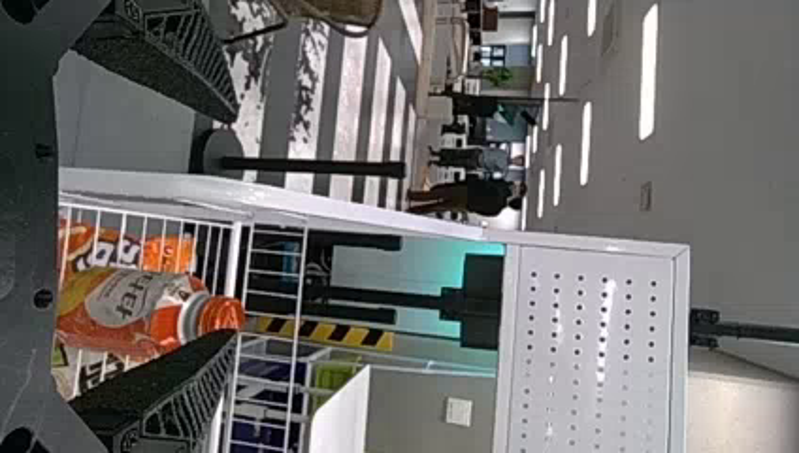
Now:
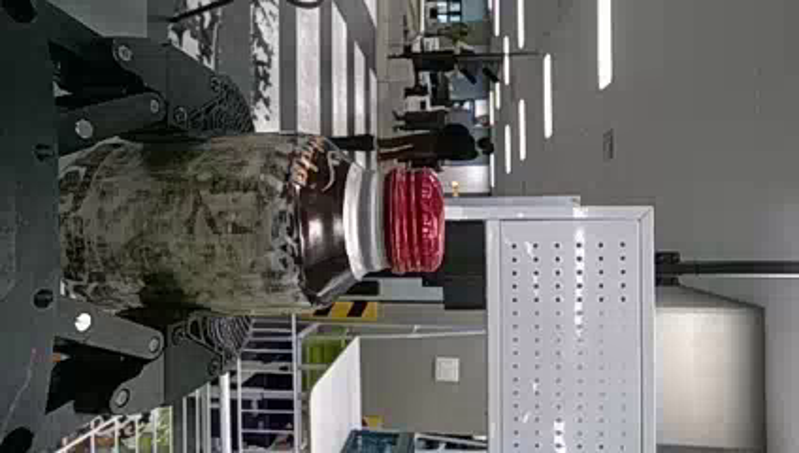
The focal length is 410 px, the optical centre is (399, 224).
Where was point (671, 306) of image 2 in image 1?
[707, 371]
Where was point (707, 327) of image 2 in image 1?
[744, 398]
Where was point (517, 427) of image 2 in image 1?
out of view
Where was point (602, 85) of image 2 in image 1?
[642, 136]
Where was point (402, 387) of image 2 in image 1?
[410, 425]
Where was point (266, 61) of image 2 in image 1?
[310, 87]
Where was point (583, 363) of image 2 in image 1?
[603, 414]
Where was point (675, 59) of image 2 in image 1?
[722, 114]
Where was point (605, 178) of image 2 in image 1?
[641, 230]
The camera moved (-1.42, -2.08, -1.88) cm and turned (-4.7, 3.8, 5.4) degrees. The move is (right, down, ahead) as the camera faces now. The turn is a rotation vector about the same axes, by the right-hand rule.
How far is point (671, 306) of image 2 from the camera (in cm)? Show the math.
Same point in image 1: (707, 371)
Lens distortion: small
With the camera's turn undone = (707, 371) rotated by (4.7, -3.8, -5.4) degrees = (670, 302)
Disparity in y = 302 - 306 = -4 px, too small to triangulate
Depth by eye ≈ 202.6 cm
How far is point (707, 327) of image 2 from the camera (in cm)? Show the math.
Same point in image 1: (744, 398)
Lens distortion: small
With the camera's turn undone = (744, 398) rotated by (4.7, -3.8, -5.4) degrees = (704, 323)
Disparity in y = 323 - 327 = -4 px, too small to triangulate
Depth by eye ≈ 197.0 cm
